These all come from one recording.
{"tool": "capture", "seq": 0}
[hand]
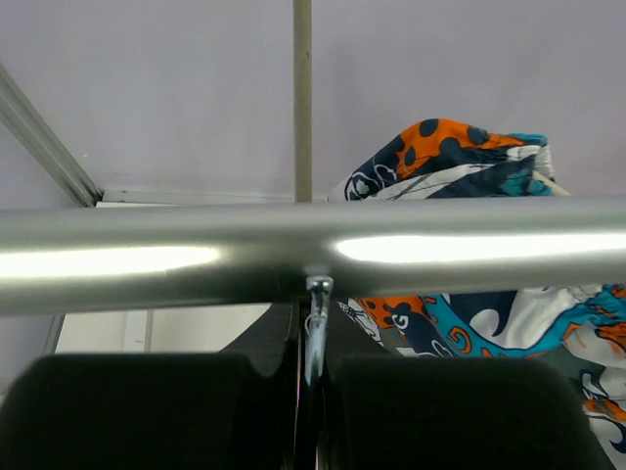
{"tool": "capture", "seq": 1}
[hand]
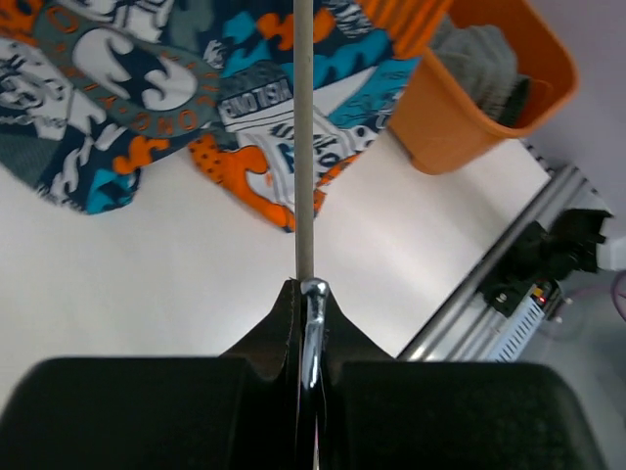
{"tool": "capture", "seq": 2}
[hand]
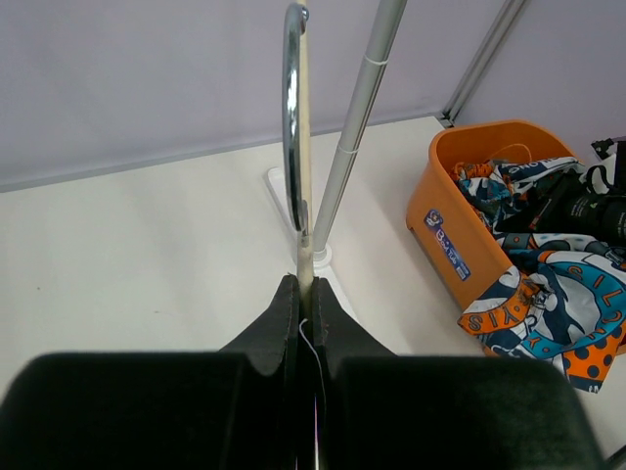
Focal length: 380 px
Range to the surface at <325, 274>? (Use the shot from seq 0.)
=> 77 mm
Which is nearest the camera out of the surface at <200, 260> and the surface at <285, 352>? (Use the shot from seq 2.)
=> the surface at <285, 352>
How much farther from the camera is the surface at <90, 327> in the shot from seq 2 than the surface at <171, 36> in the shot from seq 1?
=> 211 mm
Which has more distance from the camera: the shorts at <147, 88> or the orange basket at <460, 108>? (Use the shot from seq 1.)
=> the orange basket
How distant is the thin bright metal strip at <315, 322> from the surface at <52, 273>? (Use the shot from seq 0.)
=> 51 mm
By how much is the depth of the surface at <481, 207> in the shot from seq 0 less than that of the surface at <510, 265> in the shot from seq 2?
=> 392 mm
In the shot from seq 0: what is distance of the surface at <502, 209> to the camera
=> 83 mm
